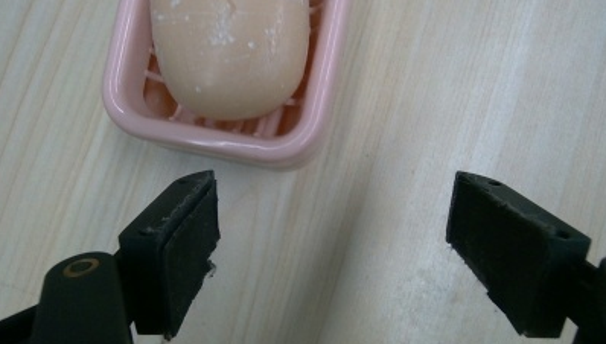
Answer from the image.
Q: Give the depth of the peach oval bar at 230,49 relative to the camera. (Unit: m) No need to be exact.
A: Approximately 0.11 meters
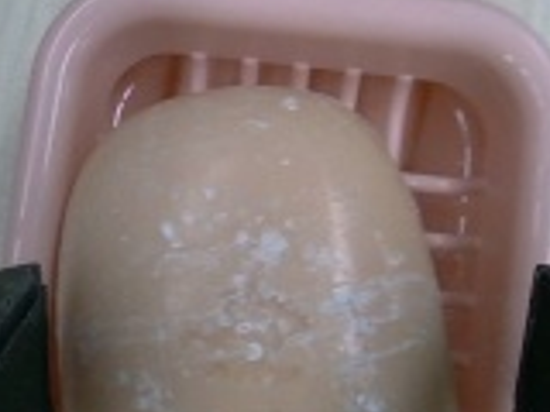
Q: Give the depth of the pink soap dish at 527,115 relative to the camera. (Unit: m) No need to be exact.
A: Approximately 0.12 meters
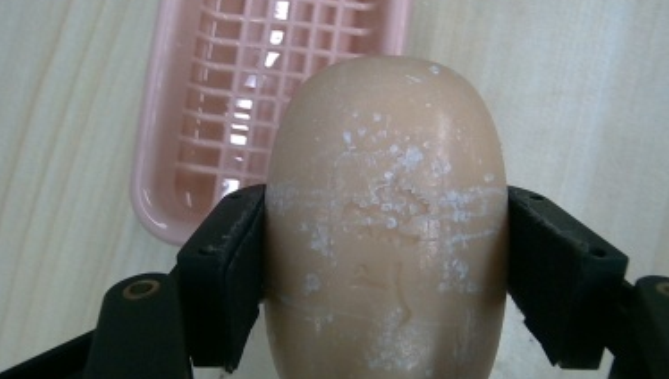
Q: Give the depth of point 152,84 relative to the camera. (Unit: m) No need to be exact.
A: Approximately 0.13 meters
